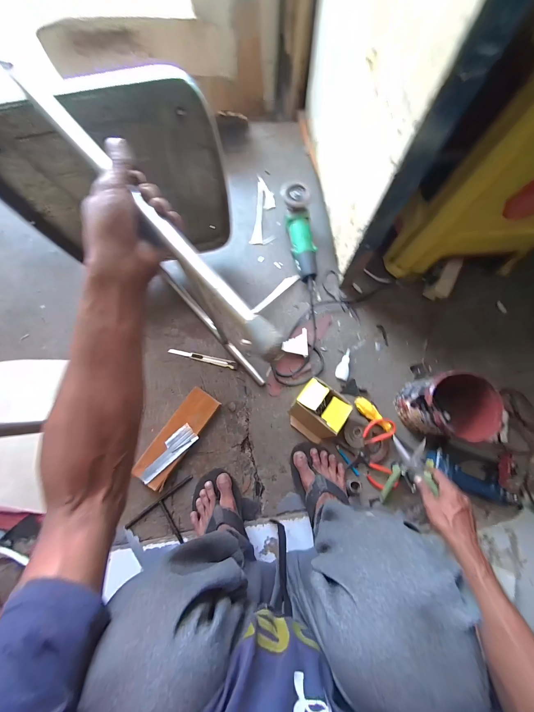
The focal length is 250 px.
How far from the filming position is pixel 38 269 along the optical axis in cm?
68.6

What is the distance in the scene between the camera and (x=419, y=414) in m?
0.550

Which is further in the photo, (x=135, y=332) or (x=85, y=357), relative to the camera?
(x=135, y=332)

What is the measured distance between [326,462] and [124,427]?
47.2 centimetres

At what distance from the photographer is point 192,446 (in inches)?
23.45

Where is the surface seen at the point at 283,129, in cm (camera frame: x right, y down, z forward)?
(5.6, -77.6, 85.3)

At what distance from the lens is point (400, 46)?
1.109ft

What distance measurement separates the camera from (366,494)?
0.596 metres

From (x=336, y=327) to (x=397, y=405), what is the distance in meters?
0.252

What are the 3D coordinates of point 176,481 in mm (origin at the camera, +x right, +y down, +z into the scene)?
(-212, 296, 585)

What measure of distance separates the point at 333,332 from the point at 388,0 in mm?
547

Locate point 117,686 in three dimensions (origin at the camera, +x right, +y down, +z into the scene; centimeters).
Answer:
(-9.3, 20.7, 15.6)

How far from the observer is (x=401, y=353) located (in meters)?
0.673

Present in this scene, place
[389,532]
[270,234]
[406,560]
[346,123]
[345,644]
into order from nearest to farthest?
[345,644], [406,560], [389,532], [346,123], [270,234]

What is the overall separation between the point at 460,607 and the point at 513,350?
78.6cm

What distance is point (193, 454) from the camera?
59.6 cm

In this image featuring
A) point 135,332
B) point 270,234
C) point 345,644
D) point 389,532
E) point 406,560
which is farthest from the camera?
point 270,234

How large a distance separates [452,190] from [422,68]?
0.277m

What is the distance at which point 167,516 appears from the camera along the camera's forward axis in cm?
57.2

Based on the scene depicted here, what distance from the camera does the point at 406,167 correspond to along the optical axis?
37.7cm

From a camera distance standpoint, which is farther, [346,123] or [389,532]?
[346,123]

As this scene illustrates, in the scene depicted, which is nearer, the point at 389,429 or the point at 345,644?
the point at 345,644

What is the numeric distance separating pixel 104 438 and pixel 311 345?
0.510m
